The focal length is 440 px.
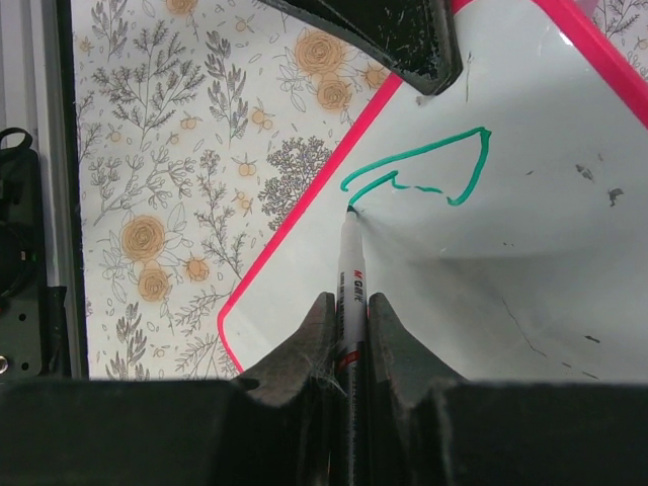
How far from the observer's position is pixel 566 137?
0.383ft

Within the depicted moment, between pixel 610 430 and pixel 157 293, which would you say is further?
pixel 157 293

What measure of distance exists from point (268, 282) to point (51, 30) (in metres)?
0.36

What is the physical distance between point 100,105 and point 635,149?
423 mm

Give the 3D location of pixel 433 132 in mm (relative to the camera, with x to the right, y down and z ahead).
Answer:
(37, -37, 144)

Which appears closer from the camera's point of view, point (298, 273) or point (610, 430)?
point (610, 430)

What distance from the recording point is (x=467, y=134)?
0.14m

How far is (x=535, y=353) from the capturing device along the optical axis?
14.2 centimetres

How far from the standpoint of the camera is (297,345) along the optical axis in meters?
0.10

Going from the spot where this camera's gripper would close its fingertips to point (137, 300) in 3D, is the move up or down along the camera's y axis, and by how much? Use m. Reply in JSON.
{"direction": "down", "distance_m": 0.028}

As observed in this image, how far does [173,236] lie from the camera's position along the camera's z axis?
1.243 feet

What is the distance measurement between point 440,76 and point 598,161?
0.170 feet

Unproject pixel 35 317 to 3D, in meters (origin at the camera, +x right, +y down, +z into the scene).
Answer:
(-0.237, 0.061, 0.375)

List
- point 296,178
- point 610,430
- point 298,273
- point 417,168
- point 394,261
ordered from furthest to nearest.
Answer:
1. point 296,178
2. point 298,273
3. point 394,261
4. point 417,168
5. point 610,430

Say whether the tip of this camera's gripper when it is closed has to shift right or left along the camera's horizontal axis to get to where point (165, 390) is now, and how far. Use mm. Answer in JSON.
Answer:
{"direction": "left", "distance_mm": 22}

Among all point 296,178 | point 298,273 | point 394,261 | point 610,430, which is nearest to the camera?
point 610,430

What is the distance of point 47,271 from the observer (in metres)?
0.39

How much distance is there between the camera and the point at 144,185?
1.279 feet

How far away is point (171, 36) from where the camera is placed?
408 millimetres

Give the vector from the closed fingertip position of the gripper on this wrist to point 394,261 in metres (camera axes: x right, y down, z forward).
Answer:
(0.018, -0.013, 0.025)

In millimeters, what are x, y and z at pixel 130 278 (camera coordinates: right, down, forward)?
(-162, 30, 379)

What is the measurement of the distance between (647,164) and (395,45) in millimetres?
77

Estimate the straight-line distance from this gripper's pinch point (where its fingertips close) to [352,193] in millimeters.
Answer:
49

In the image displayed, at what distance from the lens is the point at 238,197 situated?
375mm

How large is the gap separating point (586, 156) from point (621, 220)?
20 mm

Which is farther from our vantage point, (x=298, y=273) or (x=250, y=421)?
(x=298, y=273)

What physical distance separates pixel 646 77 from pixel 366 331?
1.211ft
